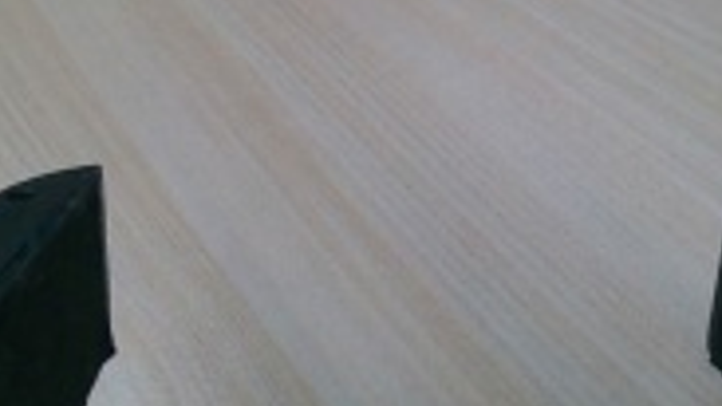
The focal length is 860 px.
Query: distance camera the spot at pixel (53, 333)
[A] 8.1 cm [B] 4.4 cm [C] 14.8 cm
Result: [A]
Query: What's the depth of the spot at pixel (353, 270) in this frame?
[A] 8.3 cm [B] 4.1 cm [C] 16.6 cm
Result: [C]
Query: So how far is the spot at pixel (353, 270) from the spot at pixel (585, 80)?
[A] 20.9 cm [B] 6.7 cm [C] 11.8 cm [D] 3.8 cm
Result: [B]
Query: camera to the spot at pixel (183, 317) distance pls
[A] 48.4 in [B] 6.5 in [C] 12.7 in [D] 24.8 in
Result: [B]
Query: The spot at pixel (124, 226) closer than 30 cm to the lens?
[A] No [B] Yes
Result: [B]
